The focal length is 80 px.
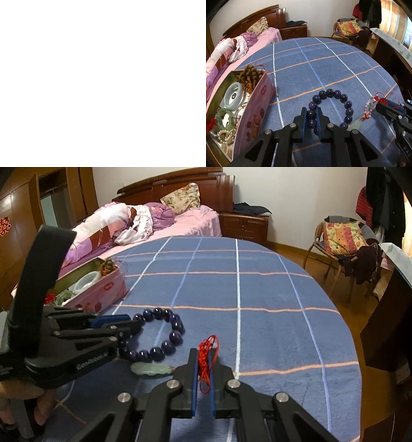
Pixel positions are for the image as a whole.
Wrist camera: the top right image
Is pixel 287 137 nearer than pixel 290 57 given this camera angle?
Yes

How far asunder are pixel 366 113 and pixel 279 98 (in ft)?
0.54

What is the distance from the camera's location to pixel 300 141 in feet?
0.20

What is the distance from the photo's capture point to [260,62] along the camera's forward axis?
0.717ft

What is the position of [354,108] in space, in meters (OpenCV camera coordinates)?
(0.080, 0.045, 0.123)

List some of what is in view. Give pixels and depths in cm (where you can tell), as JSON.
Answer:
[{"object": "blue checked tablecloth", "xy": [310, 61], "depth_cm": 21.0}, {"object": "pink tin box", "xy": [253, 114], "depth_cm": 9.1}, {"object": "dark purple bead bracelet", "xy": [336, 94]}]

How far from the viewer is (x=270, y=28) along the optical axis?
118.9cm

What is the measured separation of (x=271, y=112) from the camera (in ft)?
0.41

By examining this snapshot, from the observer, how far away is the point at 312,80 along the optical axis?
0.554ft

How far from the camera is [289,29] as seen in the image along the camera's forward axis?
1.28 m

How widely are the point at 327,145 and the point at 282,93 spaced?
4.79 inches

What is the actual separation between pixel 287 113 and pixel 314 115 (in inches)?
1.80

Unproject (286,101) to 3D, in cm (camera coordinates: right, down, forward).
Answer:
(-4.1, 3.2, 13.9)

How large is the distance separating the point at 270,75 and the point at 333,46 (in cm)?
22.9

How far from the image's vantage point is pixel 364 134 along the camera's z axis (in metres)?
0.09

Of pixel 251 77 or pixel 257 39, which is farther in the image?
pixel 257 39

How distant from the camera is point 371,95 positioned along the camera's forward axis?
13.7 centimetres

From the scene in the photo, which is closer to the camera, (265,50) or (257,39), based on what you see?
(265,50)
